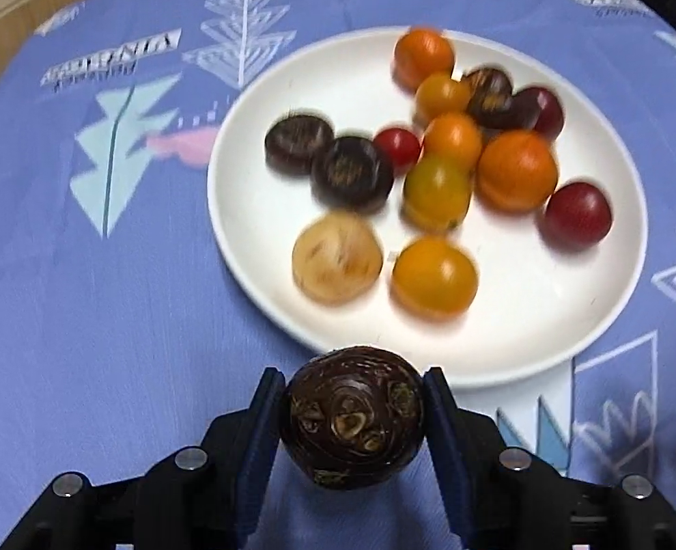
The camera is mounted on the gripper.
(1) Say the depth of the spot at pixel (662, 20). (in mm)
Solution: 356mm
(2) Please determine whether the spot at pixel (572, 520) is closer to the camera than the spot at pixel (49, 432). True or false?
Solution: true
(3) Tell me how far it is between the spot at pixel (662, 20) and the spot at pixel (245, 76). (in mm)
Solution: 539mm
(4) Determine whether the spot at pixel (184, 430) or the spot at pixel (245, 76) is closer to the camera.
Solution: the spot at pixel (184, 430)
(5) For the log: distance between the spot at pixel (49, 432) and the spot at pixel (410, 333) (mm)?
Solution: 212mm
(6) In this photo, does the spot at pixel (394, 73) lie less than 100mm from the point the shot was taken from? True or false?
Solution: false
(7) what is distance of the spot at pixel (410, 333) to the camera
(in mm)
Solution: 200mm
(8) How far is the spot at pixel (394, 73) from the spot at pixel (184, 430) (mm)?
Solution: 269mm
